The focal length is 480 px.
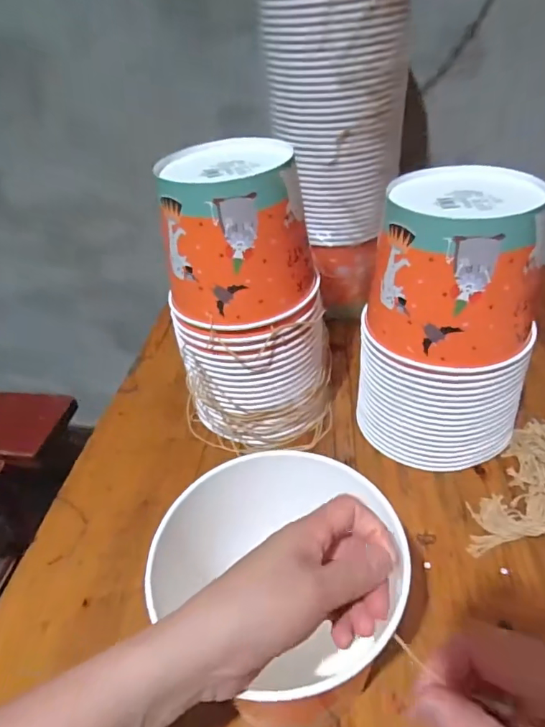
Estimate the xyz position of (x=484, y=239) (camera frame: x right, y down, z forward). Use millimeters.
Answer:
(162, -95, 364)

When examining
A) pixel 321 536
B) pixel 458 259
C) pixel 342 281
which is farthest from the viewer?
pixel 342 281

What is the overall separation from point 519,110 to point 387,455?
60.6cm

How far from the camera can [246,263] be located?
43.0 centimetres

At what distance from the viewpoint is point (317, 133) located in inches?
22.82

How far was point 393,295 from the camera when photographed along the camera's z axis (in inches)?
16.82

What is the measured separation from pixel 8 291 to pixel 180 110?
0.673 metres

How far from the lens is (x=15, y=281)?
1173mm

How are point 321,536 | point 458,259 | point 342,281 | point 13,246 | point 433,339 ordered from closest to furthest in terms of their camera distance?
point 321,536 < point 458,259 < point 433,339 < point 342,281 < point 13,246

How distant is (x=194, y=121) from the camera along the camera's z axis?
87.9 cm

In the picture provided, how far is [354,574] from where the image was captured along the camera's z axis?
0.259 metres

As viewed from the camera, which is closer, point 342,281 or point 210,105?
point 342,281

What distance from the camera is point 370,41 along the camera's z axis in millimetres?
516

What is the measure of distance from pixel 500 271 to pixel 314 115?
320mm

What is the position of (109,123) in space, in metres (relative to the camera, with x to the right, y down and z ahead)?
(-0.320, -0.472, 0.934)

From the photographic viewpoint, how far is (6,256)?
1.154 m

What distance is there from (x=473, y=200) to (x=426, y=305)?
103mm

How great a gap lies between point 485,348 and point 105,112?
0.856 meters

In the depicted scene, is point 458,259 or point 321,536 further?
point 458,259

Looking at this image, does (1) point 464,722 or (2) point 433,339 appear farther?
(2) point 433,339

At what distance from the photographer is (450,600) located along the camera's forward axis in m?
0.408

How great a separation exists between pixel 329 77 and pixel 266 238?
25.0cm

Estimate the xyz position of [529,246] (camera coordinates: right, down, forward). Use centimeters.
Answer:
(20.4, -9.3, 37.7)
